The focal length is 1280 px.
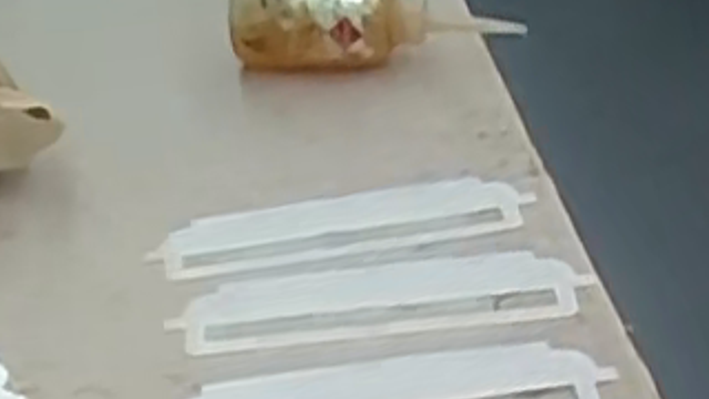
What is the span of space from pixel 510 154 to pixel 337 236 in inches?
4.24

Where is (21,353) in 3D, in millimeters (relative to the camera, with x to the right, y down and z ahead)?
(-150, 69, 575)

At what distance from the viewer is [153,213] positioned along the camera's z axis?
0.675m

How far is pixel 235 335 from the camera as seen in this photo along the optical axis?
0.573m

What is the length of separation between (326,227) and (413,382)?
122 mm

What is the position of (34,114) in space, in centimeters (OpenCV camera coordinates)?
(-16.4, -4.4, 65.9)

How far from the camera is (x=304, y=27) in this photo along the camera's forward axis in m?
0.738

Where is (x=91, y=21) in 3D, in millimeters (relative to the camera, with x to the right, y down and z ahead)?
(-225, -153, 1103)

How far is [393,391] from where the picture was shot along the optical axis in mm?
533

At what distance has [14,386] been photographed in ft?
1.828

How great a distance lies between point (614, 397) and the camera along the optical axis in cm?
51.4

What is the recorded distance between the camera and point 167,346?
0.570 meters

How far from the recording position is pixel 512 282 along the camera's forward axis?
58.4cm

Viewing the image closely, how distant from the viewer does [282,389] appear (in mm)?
543

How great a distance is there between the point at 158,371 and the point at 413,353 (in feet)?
0.365
